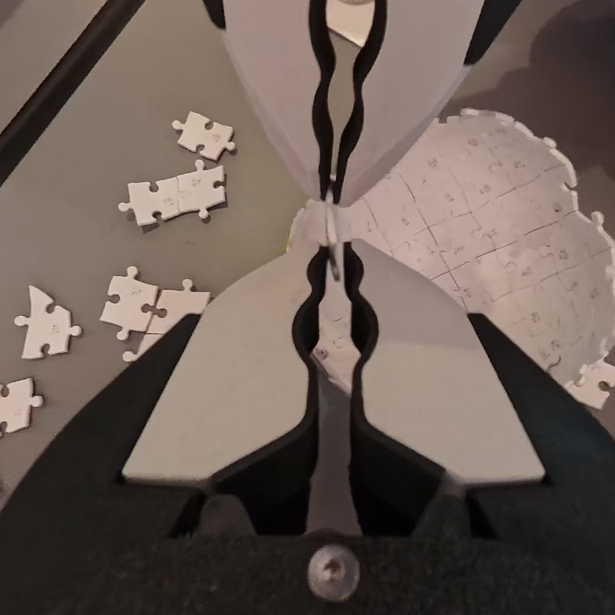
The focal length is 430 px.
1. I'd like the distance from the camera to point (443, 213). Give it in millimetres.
I'd estimate 206 millimetres.
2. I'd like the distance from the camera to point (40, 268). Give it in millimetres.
I'd estimate 261 millimetres.
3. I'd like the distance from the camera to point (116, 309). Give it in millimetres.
I'd estimate 251 millimetres.
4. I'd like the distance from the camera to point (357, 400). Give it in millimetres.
I'd estimate 76 millimetres.
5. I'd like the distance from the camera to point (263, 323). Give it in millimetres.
I'd estimate 94 millimetres.
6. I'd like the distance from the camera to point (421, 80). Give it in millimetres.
I'd estimate 99 millimetres.
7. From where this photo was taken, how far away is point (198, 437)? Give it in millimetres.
About 72 millimetres from the camera.
